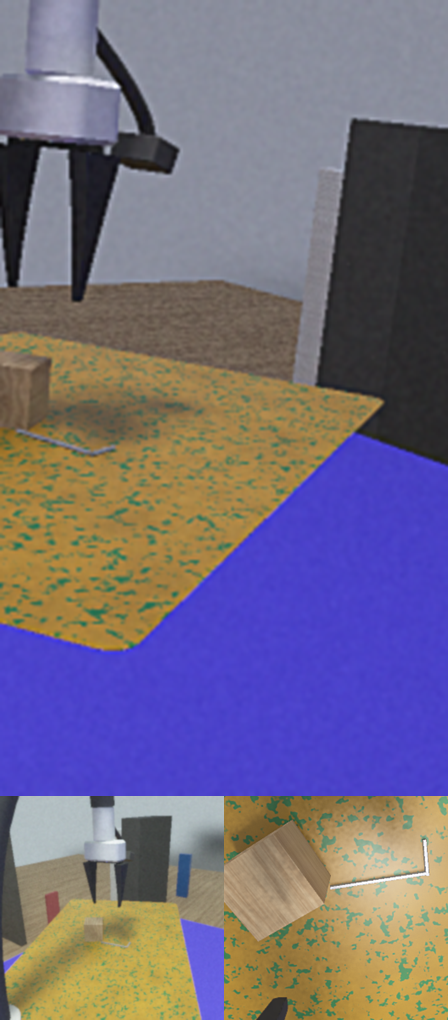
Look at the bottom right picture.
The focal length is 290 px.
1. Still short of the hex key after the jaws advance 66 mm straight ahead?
yes
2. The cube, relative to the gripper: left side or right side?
left
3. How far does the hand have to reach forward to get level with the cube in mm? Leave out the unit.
66
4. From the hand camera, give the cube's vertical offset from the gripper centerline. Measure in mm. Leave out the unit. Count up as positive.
33
